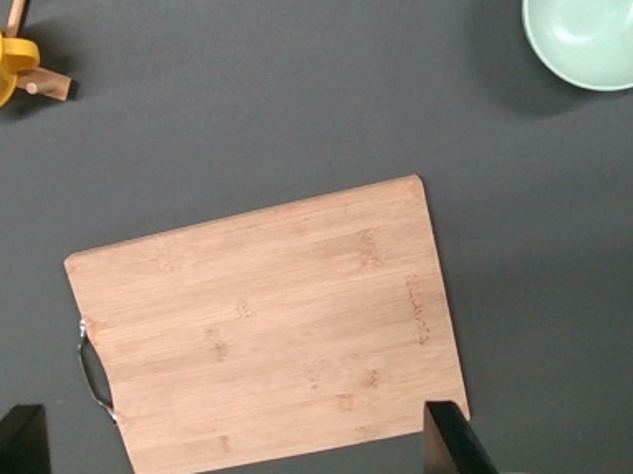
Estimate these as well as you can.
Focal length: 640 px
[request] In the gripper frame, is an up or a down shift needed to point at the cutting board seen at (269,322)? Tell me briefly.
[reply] Shift down.
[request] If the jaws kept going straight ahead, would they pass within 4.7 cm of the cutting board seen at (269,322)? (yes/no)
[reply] No.
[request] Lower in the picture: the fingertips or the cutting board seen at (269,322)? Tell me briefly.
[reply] The fingertips are lower in the picture.
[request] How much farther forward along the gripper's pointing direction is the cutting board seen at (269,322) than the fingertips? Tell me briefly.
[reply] About 42 cm along the axis.
